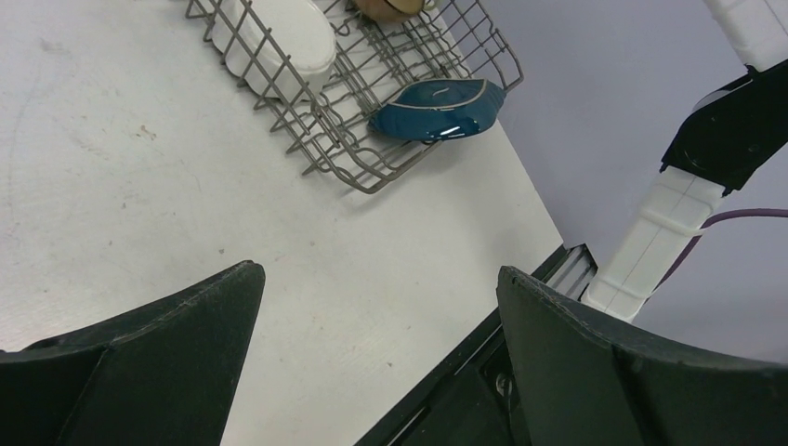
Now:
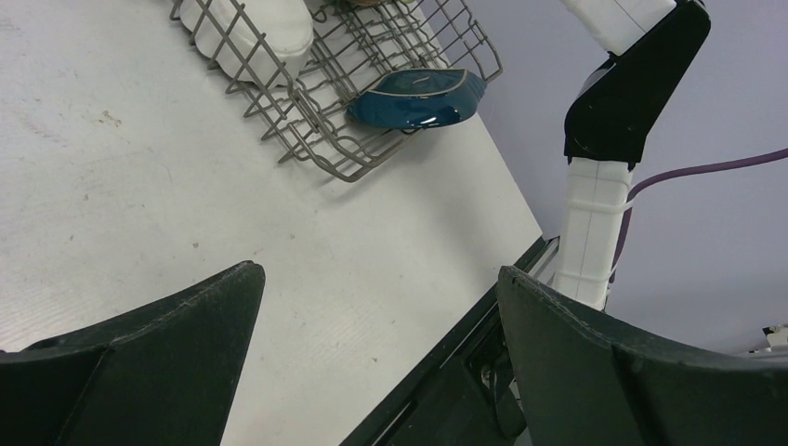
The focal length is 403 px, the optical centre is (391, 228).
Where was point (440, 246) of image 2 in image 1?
[458, 255]
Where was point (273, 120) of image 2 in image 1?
[298, 134]
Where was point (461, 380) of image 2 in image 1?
[475, 388]
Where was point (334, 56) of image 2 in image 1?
[356, 68]
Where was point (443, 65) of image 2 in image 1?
[464, 73]
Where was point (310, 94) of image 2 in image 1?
[333, 107]
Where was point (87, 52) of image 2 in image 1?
[128, 72]
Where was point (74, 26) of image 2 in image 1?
[118, 48]
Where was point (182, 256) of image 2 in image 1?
[209, 262]
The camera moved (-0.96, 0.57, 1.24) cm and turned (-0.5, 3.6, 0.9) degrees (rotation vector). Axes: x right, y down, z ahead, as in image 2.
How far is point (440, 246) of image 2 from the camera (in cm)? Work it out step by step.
In image 1: (458, 255)
Lens distortion: small
With the camera's turn undone = (458, 255) rotated by (0.5, -3.6, -0.9) degrees = (433, 250)
Shift in x = 433 - 440 = -7 px, too small to triangulate
Depth by eye: about 55.8 cm
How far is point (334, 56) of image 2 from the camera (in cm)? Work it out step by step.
In image 1: (356, 68)
Lens distortion: small
With the camera's turn undone = (356, 68) rotated by (0.5, -3.6, -0.9) degrees = (328, 63)
Shift in y = 63 - 56 = 7 px, too small to triangulate
Depth by eye: about 53.8 cm
